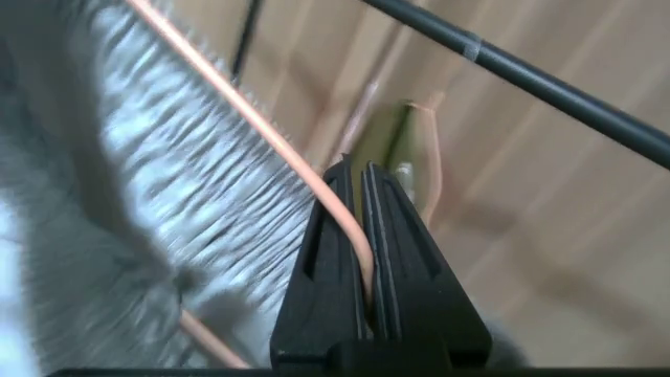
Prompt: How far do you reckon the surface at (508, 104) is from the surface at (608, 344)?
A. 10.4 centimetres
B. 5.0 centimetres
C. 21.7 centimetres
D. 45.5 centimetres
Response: D

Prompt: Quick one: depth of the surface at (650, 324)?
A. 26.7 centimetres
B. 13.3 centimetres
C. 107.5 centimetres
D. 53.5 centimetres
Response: D

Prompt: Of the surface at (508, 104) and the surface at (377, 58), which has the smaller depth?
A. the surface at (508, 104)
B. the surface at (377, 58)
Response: A

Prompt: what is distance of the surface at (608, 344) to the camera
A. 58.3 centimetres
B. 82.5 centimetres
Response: A

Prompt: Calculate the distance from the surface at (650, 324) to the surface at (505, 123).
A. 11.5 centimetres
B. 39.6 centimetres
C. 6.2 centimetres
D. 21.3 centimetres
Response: B

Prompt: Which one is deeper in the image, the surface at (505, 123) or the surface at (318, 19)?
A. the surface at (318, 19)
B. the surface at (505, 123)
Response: A

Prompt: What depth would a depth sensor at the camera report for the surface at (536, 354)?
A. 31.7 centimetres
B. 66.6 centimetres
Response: B

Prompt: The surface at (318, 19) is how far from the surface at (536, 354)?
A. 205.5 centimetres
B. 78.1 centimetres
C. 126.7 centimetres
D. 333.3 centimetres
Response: B

